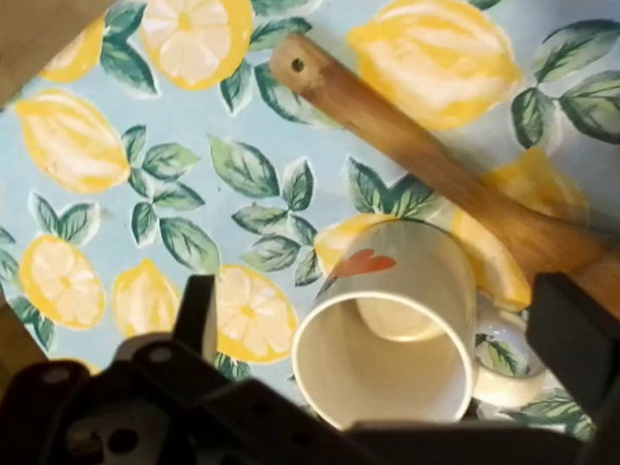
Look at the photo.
Q: What is the distance between the white mug @ column 390, row 320 and the spot at column 174, row 366, measured point to point (mm)?
A: 247 mm.
Q: distance the spot at column 469, row 112 and the spot at column 167, row 250
Measure in mm.
A: 215 mm.
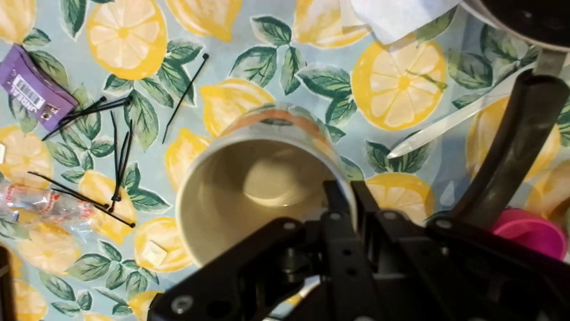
Q: What is the distance between the pan handle @ column 512, row 147 and the purple packet @ column 38, row 89, measured point to point (mm)?
A: 412 mm.
Q: distance the spot at column 192, row 149 and the spot at column 59, row 50
Measure in mm.
A: 160 mm.
